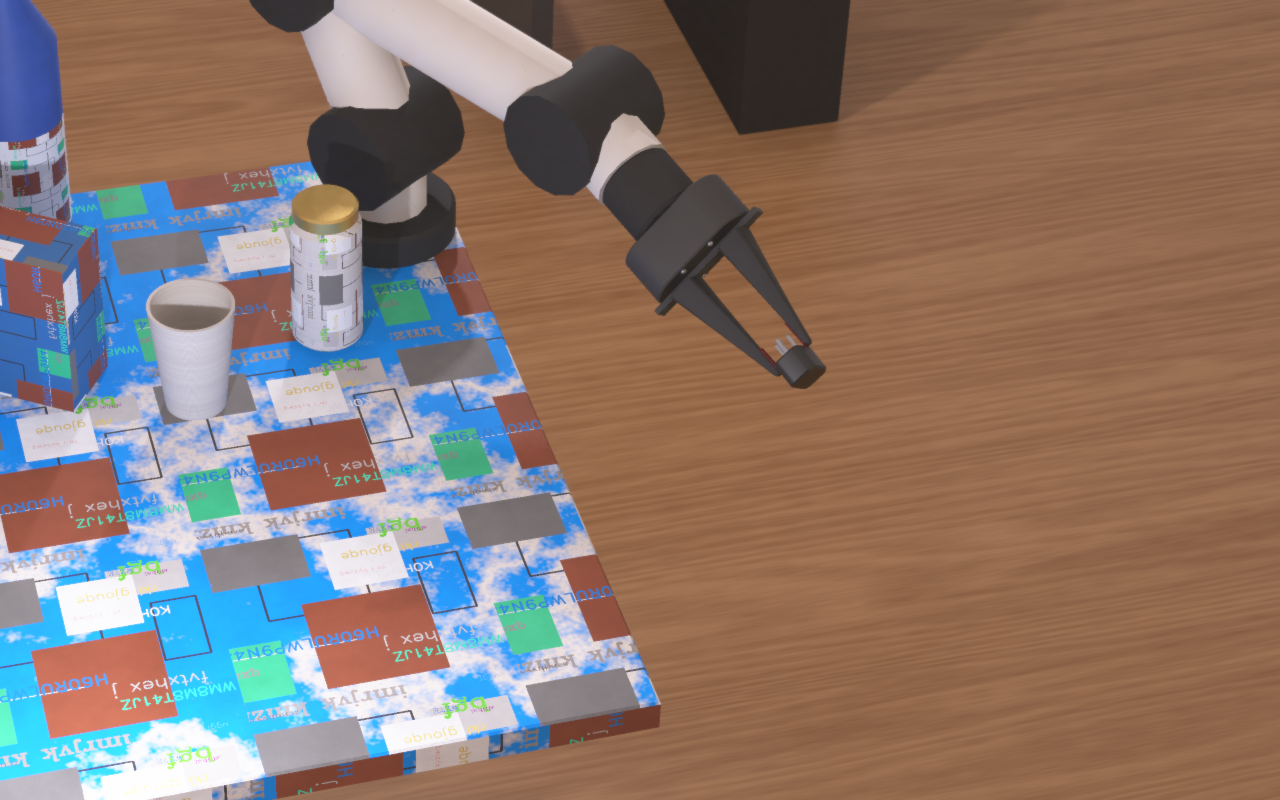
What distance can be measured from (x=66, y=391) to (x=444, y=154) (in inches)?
16.64

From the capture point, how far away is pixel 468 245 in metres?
4.535

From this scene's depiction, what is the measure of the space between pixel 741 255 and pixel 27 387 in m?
0.630

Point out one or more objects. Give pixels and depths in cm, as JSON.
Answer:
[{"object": "jar", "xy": [326, 268], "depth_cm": 276.3}]

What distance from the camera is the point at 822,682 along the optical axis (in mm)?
3882

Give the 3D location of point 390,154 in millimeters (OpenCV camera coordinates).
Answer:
(-225, -221, 2847)

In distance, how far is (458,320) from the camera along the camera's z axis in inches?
113.13

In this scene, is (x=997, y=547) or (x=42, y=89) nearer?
(x=42, y=89)

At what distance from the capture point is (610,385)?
14.126ft

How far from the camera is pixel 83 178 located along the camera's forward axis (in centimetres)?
461.7

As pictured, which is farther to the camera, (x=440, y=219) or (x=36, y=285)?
(x=440, y=219)

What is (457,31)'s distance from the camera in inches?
109.77

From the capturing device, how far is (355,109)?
2.857 meters

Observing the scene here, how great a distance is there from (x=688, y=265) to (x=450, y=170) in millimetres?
1978

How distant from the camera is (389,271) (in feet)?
9.597

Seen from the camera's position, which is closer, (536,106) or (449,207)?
(536,106)

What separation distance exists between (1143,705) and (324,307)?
147.9 centimetres

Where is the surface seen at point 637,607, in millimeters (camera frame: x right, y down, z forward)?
(-3, 260, 3970)
